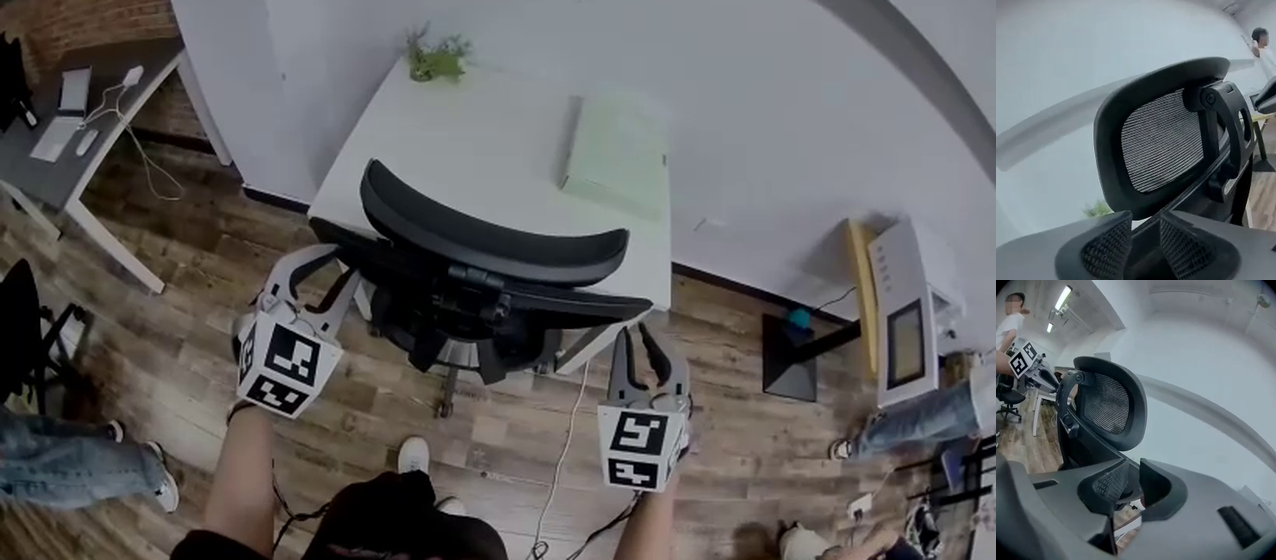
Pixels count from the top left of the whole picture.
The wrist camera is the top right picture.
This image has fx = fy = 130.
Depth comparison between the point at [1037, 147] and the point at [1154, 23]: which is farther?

The point at [1154, 23].

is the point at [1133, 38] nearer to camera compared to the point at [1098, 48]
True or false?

False.

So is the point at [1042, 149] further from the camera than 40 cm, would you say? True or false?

True.

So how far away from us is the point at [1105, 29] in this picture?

87.6 cm.

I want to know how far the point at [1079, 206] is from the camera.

80.4 cm.

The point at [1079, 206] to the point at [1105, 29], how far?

136.5 cm.

